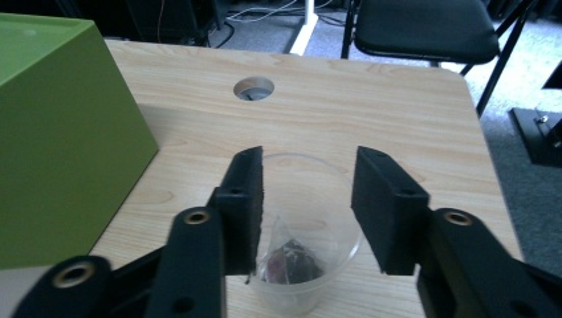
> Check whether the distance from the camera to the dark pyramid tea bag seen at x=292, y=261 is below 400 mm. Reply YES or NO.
YES.
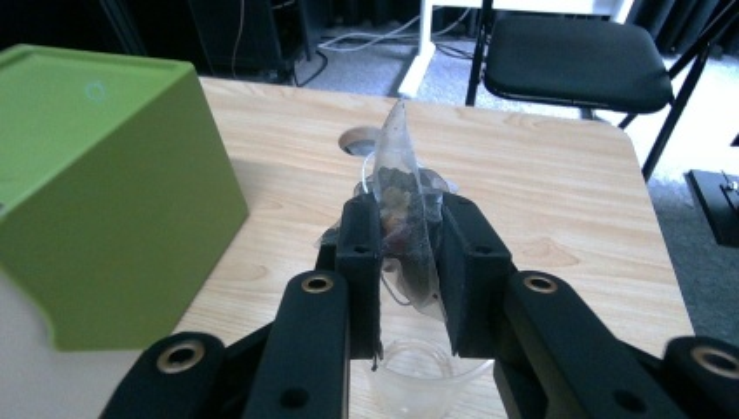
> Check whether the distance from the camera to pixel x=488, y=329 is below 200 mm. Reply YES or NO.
YES.
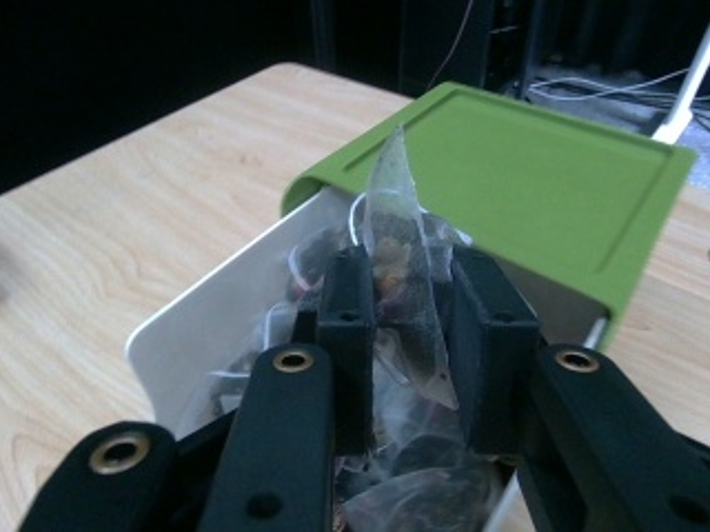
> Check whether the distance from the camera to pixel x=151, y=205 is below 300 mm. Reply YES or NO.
NO.
